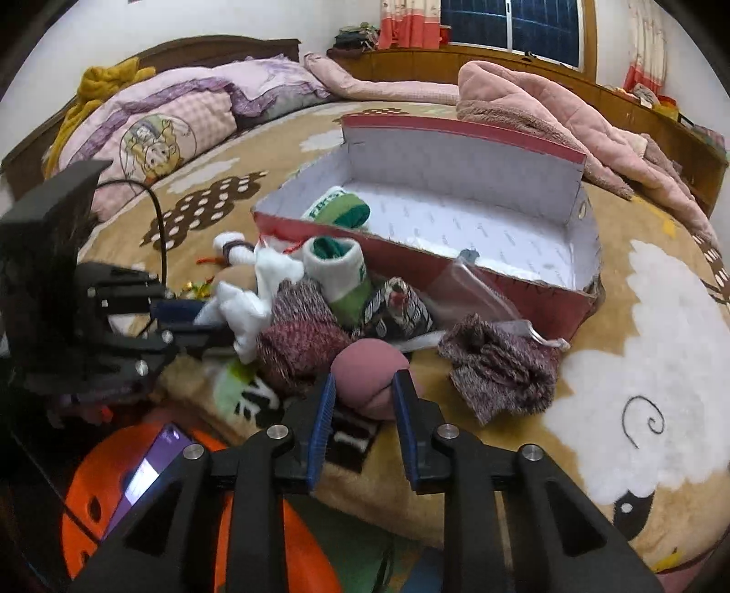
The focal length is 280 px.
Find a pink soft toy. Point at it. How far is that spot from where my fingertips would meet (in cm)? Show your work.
Where the fingertips would meet: at (367, 384), depth ~ 12.9 cm
Pink soft toy: at (363, 369), depth ~ 12.4 cm
Ahead = object depth - fingertip depth = 12.4 - 12.9 = -0.5 cm
Right of the fingertips ~ -0.2 cm
Down from the fingertips ~ -0.8 cm
Total distance = sqrt(ahead**2 + right**2 + down**2) = sqrt((-0.5)**2 + (-0.2)**2 + (-0.8)**2) = 1.0 cm
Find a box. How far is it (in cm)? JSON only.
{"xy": [452, 186], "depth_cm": 28.9}
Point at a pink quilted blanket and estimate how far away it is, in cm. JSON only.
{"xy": [536, 95], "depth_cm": 37.9}
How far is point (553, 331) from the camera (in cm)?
14.8
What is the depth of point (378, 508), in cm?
12.2
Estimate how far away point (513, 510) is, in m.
0.056
